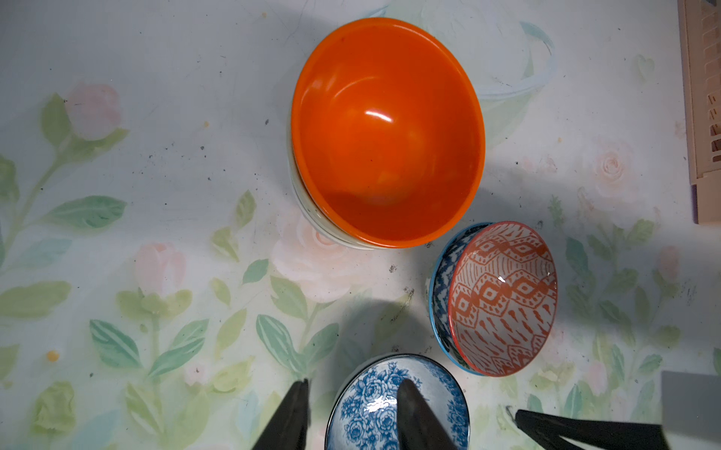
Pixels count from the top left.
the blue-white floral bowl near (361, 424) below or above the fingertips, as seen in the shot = below
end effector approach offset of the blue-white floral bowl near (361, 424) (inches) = 2.7
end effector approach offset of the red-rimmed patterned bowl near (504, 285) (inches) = 5.3
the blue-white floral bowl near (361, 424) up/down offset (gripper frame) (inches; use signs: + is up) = -5.9
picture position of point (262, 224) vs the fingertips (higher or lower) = higher
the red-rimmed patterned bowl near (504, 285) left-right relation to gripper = right
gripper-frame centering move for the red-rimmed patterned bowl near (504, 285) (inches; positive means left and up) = -5.7, -2.3
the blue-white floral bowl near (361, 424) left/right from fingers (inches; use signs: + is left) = -0.3
